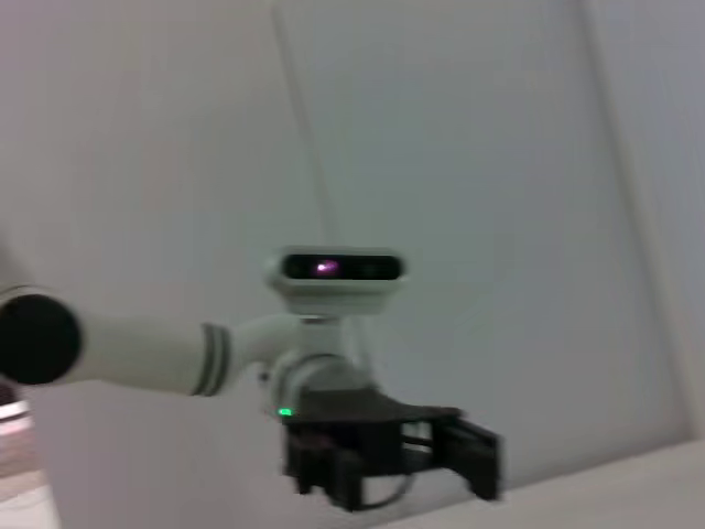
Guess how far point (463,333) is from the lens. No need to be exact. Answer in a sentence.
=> Its depth is about 0.78 meters.
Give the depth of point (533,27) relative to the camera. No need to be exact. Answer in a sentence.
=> That's 0.79 meters.
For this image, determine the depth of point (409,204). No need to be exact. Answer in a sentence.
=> That's 0.76 meters.
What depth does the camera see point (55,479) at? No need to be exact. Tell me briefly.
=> Around 0.74 meters.
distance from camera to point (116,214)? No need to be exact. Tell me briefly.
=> About 0.71 meters.
